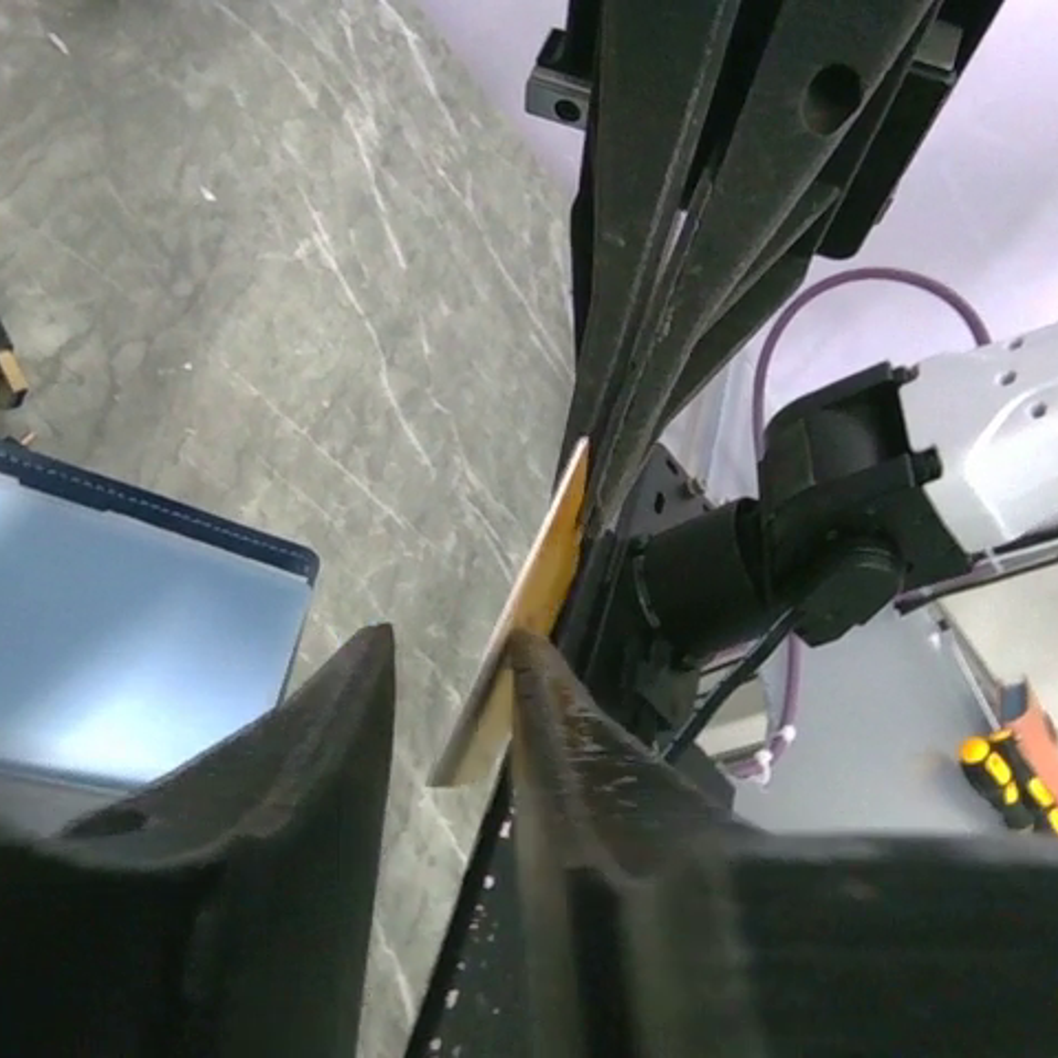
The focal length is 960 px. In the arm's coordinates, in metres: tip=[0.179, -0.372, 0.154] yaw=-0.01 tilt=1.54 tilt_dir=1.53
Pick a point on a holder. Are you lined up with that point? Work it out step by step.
Holder: pixel (80, 640)
Spot straight below the gripper: (64, 845)
Error right in the picture ≈ -0.018 m
Error up in the picture ≈ 0.040 m
Picture right, in the arm's axes = (cos(yaw), sin(yaw)) = (cos(-0.01), sin(-0.01)) = (1.000, -0.010)
Picture up, in the arm's axes = (-sin(yaw), cos(yaw)) = (0.010, 1.000)
Move = error right · picture right + error up · picture up = -0.018 · (1.000, -0.010) + 0.040 · (0.010, 1.000) = (-0.018, 0.040) m
Goal = tip + move = (0.179, -0.372) + (-0.018, 0.040) = (0.161, -0.332) m
Length of the move = √((-0.018)² + 0.040²) = 0.044 m
Lined up (within 0.02 m)? 0.044 ≥ 0.02, so no
